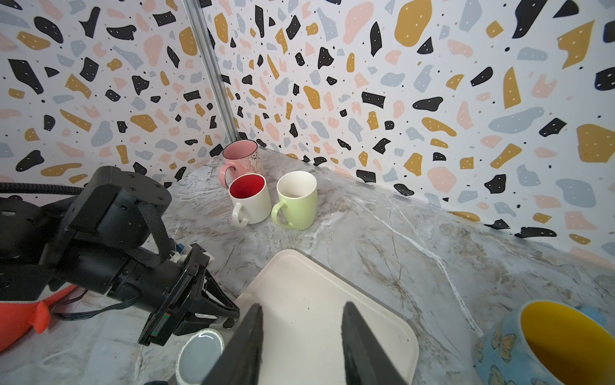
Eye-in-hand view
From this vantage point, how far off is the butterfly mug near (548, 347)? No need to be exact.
0.26 m
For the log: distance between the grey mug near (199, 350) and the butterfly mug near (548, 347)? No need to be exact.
0.41 m
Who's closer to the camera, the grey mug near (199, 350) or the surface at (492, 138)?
The grey mug near (199, 350)
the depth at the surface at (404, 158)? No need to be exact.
0.51 m
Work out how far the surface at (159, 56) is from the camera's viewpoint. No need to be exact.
0.59 m
